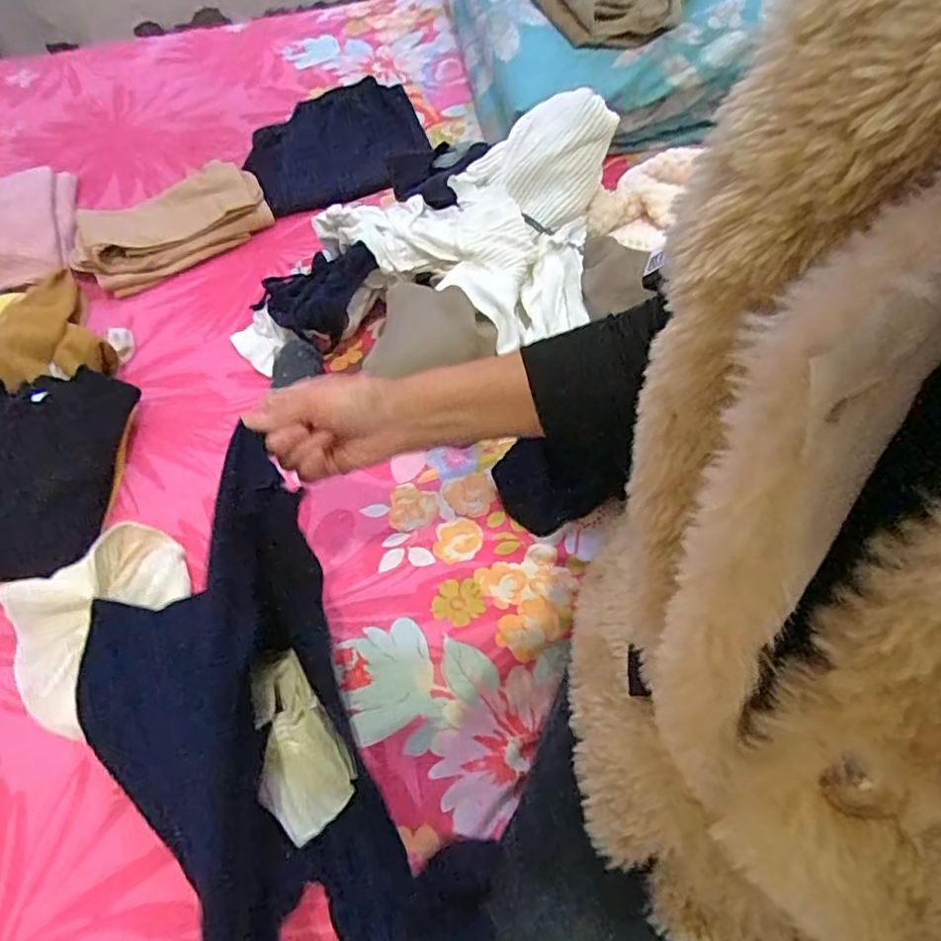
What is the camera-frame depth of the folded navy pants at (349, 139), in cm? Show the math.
Opposite edges: (244, 169), (410, 101)
Actual size parallel to the image plane ≈ 28.4 cm
Size in the image = √((410 − 244)² + (169 − 101)²) = 179 px
Focal length ≈ 600 px
Distance from the camera = focal length × actual size ÷ size in the image = 600 × 28.4 ÷ 179 = 95.2 cm
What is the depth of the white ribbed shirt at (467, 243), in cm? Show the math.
Opposite edges: (327, 251), (612, 110)
Actual size parallel to the image plane ≈ 37.5 cm
Size in the image = √((612 − 327)² + (251 − 110)²) = 318 px
Distance from the camera = focal length × actual size ÷ size in the image = 600 × 37.5 ÷ 318 = 70.8 cm
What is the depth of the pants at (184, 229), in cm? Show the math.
Opposite edges: (70, 265), (263, 196)
Actual size parallel to the image plane ≈ 29.5 cm
Size in the image = √((263 − 70)² + (265 − 196)²) = 205 px
Distance from the camera = focal length × actual size ÷ size in the image = 600 × 29.5 ÷ 205 = 86.3 cm
